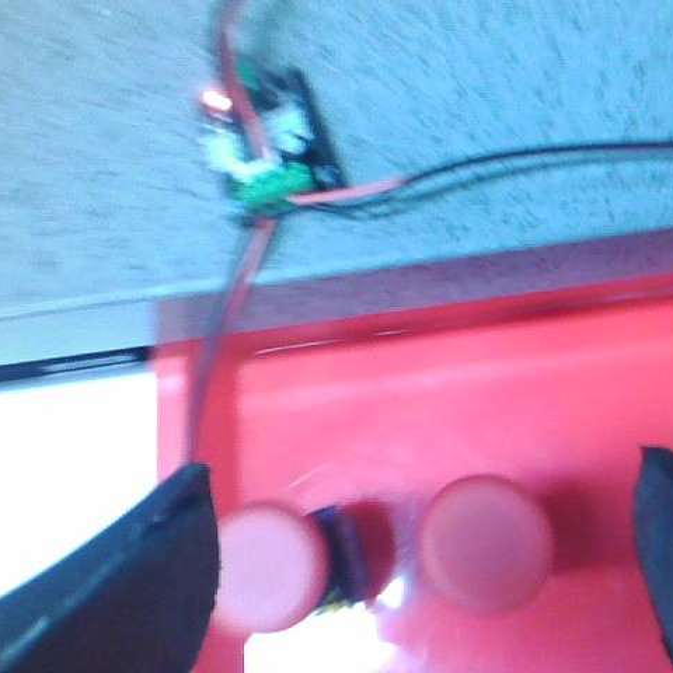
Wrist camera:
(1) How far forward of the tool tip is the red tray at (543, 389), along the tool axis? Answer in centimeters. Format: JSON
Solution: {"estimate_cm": 15.8}
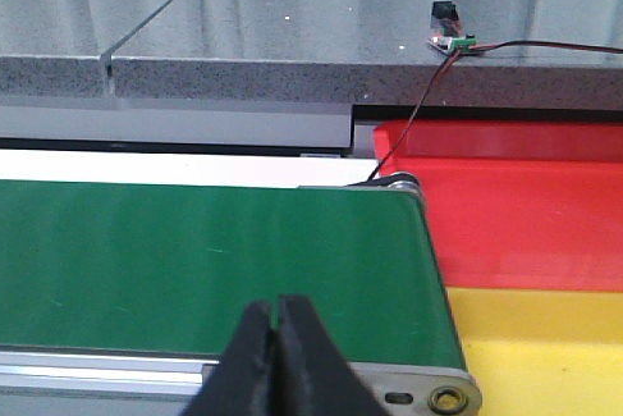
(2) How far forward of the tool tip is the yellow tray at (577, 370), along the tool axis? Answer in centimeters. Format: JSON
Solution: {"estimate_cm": 19.3}
